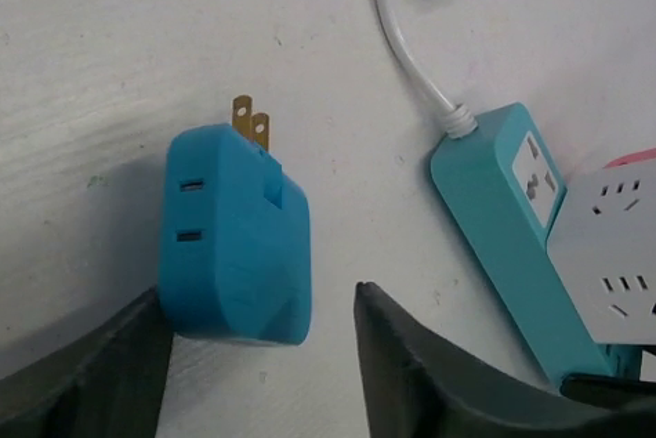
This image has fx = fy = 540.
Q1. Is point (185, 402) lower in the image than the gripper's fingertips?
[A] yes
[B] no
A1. A

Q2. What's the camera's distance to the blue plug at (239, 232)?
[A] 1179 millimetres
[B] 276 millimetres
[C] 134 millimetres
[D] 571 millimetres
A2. C

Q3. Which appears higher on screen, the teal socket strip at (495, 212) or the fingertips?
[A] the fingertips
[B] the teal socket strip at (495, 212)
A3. B

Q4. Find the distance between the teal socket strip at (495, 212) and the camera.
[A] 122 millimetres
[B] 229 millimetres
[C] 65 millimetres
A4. B

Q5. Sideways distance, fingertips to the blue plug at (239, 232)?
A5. 6 millimetres to the left

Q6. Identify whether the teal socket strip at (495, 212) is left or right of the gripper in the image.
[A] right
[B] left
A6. A

